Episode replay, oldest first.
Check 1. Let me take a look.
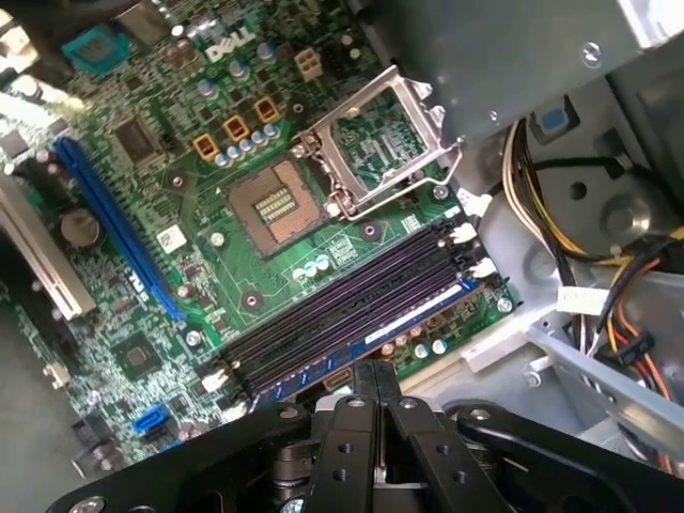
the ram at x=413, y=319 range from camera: 21 centimeters
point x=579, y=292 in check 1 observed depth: 21 centimeters
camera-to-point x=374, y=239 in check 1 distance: 23 centimeters
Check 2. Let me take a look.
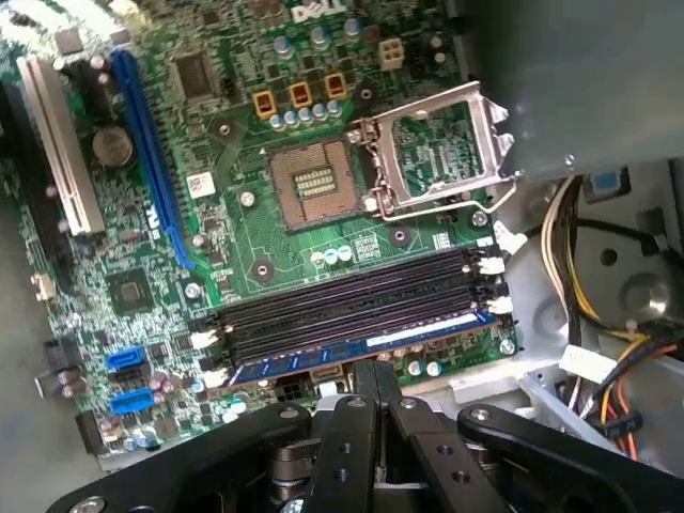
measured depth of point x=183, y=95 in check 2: 21 centimeters
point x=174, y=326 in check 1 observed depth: 23 centimeters
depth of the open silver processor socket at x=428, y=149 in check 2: 22 centimeters
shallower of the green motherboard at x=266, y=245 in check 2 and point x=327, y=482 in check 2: point x=327, y=482 in check 2
